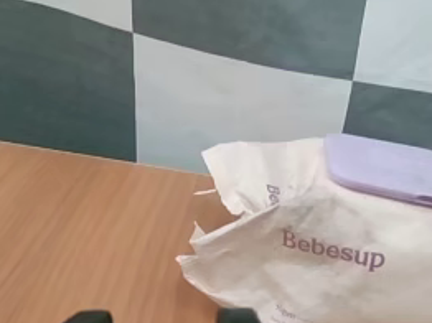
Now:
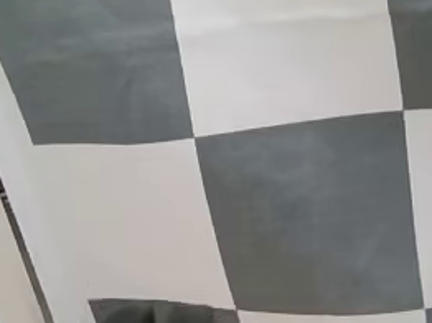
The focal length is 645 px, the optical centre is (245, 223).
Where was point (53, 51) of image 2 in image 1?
out of view
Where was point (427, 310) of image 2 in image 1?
[355, 84]
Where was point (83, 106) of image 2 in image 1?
out of view
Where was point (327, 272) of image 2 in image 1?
[254, 5]
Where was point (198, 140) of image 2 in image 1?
out of view
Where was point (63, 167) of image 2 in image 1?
out of view
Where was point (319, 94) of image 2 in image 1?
out of view
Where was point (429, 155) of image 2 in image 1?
out of view
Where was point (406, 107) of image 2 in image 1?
out of view
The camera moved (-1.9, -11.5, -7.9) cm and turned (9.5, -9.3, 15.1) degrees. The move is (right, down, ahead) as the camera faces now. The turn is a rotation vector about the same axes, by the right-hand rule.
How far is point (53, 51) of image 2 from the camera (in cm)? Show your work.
Same point in image 1: out of view, so can't triangulate
Depth: about 45.1 cm
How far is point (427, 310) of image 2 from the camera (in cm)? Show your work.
Same point in image 1: (355, 84)
Lens distortion: small
Corrected for the turn = (355, 84) rotated by (-9.5, 9.3, -15.1) degrees = (434, 151)
Shift in y = 151 - 310 = -159 px
Pixels from centre = 151 - 223 = -72 px
Depth = (focal length * move down - pixels from centre * move ahead) / shift = (645 * (-11.5) - (-72) * (-7.9)) / (-159) = (-7417.5 - 568.8) / (-159) = -7986.3 / (-159) = 50.2 cm
